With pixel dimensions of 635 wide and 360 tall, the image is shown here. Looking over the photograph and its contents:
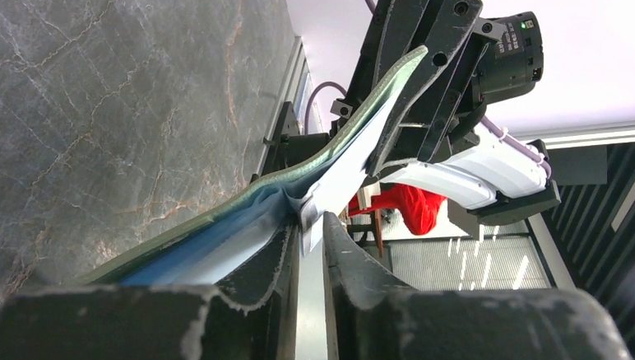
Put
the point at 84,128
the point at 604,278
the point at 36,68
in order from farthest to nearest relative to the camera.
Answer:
the point at 604,278 > the point at 84,128 > the point at 36,68

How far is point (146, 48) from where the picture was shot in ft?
0.72

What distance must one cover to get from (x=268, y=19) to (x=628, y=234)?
3872mm

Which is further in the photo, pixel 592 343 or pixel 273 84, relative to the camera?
pixel 273 84

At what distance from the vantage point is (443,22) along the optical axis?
0.664ft

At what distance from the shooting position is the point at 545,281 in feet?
13.67

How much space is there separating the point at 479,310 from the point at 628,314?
439.7 centimetres

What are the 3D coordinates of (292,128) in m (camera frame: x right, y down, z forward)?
(-0.037, -0.074, 0.514)

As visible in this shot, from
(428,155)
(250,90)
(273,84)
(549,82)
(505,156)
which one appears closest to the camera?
(428,155)

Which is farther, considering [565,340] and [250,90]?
[250,90]

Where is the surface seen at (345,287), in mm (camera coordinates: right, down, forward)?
(6, 22, 74)

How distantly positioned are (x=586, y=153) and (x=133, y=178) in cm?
101.8

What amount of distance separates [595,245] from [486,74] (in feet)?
13.77

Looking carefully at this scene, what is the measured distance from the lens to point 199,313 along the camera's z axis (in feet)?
0.11

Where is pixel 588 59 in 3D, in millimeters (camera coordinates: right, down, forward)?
(489, -217, 635)

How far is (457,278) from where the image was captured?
4.45 m

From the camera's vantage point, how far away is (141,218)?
0.20 m

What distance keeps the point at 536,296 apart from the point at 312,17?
2.180ft

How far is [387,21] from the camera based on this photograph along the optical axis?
0.21 meters

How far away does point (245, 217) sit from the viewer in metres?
0.13

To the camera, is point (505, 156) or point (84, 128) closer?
point (84, 128)

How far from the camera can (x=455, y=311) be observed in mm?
32

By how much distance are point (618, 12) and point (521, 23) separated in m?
0.48
